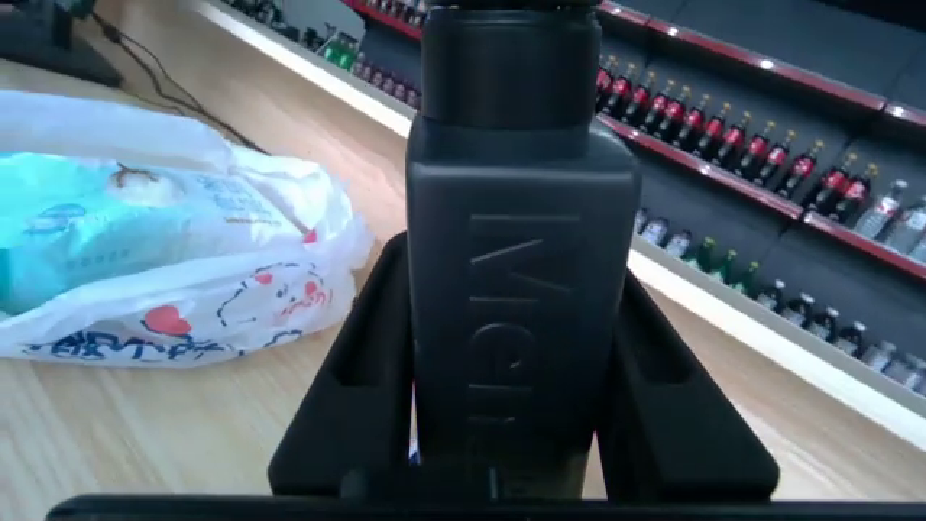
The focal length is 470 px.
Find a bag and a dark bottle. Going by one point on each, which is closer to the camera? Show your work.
Bag: at (188, 313), depth ≈ 25.1 cm
Dark bottle: at (734, 136), depth ≈ 174.7 cm
Compare the depths: 25.1 < 174.7
Closer to the camera: bag
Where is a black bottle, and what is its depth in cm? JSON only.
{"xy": [523, 178], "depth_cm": 6.7}
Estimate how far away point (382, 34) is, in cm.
220.1
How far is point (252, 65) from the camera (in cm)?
74.1
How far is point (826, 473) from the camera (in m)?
0.399
